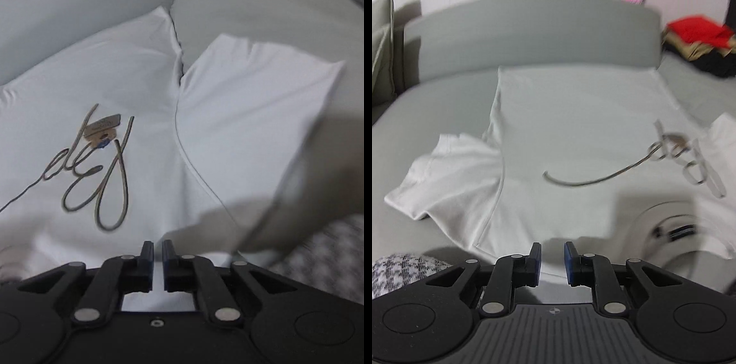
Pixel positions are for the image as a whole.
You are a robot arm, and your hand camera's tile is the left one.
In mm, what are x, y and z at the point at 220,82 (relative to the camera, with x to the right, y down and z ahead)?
(38, -94, 213)

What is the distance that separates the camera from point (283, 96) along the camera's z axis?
16.7 cm

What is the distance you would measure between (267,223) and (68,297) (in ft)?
0.40

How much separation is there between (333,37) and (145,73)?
0.784ft

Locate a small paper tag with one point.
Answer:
[102,126]

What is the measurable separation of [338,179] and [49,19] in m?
0.61

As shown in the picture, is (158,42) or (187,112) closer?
(187,112)

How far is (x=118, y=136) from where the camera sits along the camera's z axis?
0.23m

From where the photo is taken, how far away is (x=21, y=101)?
368 mm

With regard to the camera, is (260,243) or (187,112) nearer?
(260,243)

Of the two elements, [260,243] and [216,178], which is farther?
[216,178]

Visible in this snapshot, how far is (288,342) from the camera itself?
0.143 ft

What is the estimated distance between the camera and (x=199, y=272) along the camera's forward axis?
84 millimetres

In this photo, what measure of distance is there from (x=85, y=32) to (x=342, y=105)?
20.40 inches

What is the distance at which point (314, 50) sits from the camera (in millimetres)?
164

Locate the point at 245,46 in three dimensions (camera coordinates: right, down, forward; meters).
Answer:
(0.066, -0.135, 0.207)

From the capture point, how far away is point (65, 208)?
199mm

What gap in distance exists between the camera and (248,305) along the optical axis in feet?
0.23
